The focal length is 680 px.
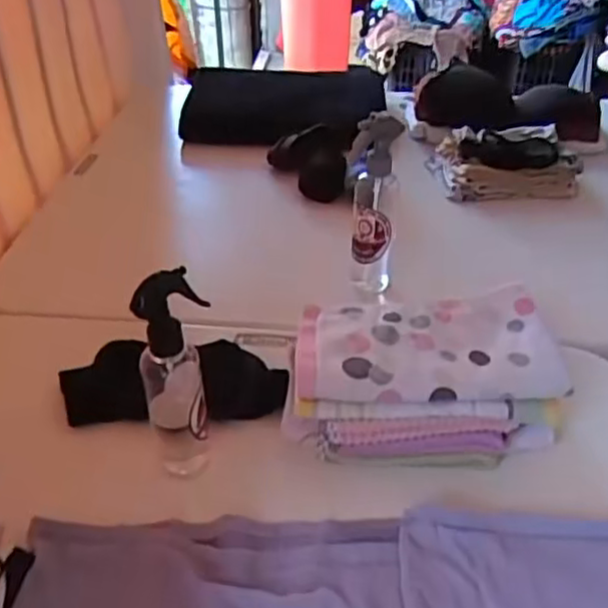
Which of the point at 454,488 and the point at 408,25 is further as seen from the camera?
the point at 408,25

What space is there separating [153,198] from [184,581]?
2.319 feet

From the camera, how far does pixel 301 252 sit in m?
1.006

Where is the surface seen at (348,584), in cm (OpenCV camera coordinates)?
(3.3, 20.9, 50.6)

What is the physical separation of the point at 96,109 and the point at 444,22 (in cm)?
192.1

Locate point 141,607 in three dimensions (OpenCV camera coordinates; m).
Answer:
(-0.115, 0.216, 0.480)

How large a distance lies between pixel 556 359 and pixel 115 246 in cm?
69.8

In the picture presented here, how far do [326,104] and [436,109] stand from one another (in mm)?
194

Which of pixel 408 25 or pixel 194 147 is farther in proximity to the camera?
pixel 408 25

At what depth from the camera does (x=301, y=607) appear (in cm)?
48.8

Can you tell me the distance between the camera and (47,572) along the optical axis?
0.508 metres

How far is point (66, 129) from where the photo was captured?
108.4 centimetres

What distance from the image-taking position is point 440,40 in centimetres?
263.1

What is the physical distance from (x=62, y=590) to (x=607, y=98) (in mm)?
1200

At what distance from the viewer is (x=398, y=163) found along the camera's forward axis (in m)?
1.038

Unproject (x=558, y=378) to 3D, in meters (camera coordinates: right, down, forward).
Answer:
(0.214, 0.062, 0.572)

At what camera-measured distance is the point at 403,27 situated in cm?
262.1

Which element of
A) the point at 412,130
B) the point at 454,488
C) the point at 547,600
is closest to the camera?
the point at 547,600

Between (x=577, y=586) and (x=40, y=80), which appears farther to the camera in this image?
(x=40, y=80)

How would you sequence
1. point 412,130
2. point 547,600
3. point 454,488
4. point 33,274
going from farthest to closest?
point 412,130, point 33,274, point 454,488, point 547,600

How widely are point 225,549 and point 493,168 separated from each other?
0.680 meters

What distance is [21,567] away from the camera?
1.649ft

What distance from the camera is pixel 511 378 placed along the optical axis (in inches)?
22.41
